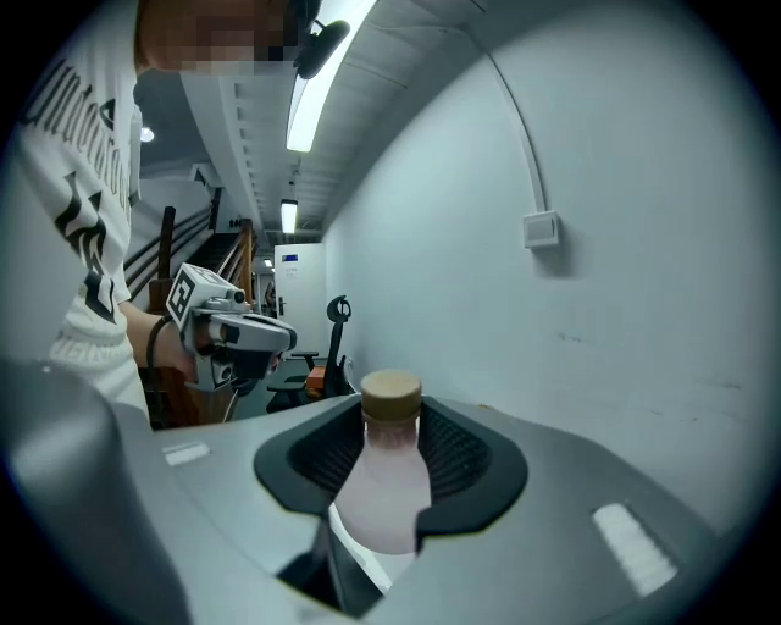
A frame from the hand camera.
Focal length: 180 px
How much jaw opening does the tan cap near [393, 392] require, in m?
The true width of the tan cap near [393, 392] is 0.031 metres.

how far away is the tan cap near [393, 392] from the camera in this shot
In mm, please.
The tan cap near [393, 392] has a depth from the camera of 91 millimetres.

